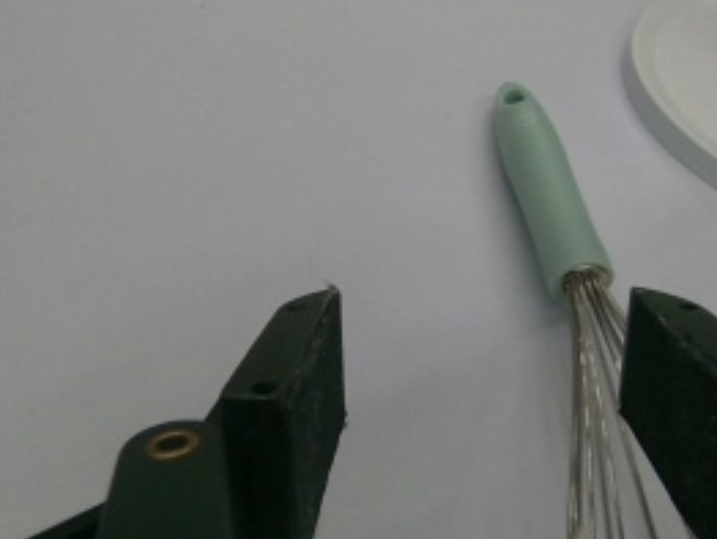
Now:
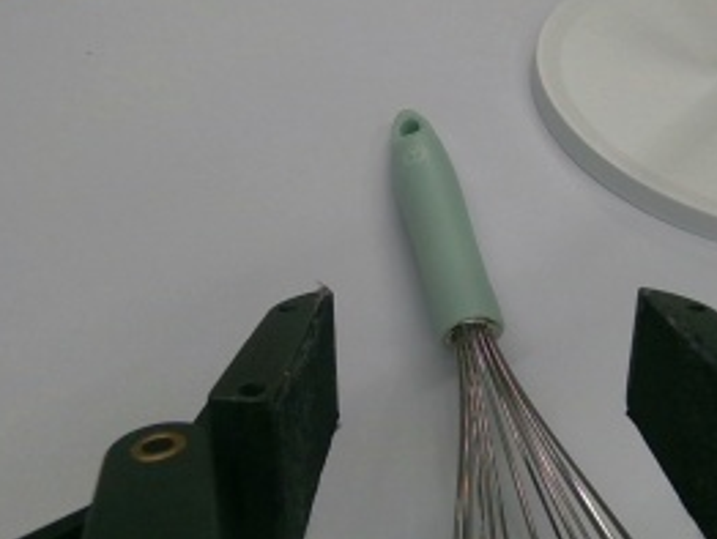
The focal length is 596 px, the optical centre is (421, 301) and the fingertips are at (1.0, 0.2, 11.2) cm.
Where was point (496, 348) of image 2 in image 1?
[606, 296]
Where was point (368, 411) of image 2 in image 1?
[460, 366]
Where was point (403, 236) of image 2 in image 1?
[502, 198]
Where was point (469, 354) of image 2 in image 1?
[580, 301]
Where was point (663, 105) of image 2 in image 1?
out of view
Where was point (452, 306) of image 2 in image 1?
[563, 255]
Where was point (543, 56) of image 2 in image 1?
[637, 49]
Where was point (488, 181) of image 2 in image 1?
[583, 156]
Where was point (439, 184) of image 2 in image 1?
[546, 147]
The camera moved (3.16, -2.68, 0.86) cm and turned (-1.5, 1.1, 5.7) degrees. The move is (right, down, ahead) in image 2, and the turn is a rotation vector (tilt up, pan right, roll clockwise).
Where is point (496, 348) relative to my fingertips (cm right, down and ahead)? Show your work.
Same point in image 1: (606, 296)
Lens distortion: small
Corrected for the turn = (606, 296) rotated by (1.5, -1.1, -5.7) degrees = (592, 263)
Parallax in x = 592 - 496 = 96 px
Pixels from centre = 592 - 421 = 171 px
Depth = (focal length × move right - pixels from centre × move ahead) / parallax = (596 × 3.16 - 171 × 0.86) / 96 = (1883.36 - 147.06) / 96 = 1736.3 / 96 = 18.1 cm
Right of the camera = (x - centre x) × depth / focal length = (496 - 421) × 18.1 / 596 = 2.3 cm
Down from the camera = (y - centre y) × depth / focal length = (348 - 301) × 18.1 / 596 = 1.4 cm
From the fingertips = (right, down, depth) - fingertips = (2.3, 1.4, 18.1) - (1.0, 0.2, 11.2) = (1.3, 1.2, 6.9) cm
Would closing now pinch that exact spot? no
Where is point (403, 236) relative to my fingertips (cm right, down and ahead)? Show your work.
Same point in image 1: (502, 198)
Lens distortion: small
Corrected for the turn = (502, 198) rotated by (1.5, -1.1, -5.7) degrees = (479, 175)
Parallax in x = 479 - 403 = 76 px
Pixels from centre = 479 - 421 = 58 px
Depth = (focal length × move right - pixels from centre × move ahead) / parallax = (596 × 3.16 - 58 × 0.86) / 76 = (1883.36 - 49.88) / 76 = 1833.48 / 76 = 24.1 cm
Right of the camera = (x - centre x) × depth / focal length = (403 - 421) × 24.1 / 596 = -0.7 cm
Down from the camera = (y - centre y) × depth / focal length = (236 - 301) × 24.1 / 596 = -2.6 cm
From the fingertips = (right, down, depth) - fingertips = (-0.7, -2.6, 24.1) - (1.0, 0.2, 11.2) = (-1.7, -2.8, 12.9) cm
Would closing now pinch that exact spot? no
